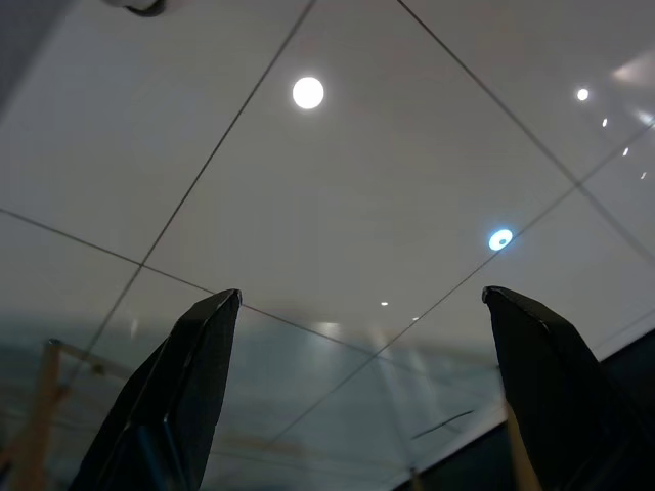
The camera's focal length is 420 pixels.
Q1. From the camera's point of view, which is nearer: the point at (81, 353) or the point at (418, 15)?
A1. the point at (418, 15)

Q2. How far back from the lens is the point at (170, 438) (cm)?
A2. 6.8 centimetres

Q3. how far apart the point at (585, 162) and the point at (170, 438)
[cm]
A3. 90.4 centimetres

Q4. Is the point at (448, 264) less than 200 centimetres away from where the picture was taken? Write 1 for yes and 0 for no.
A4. 1

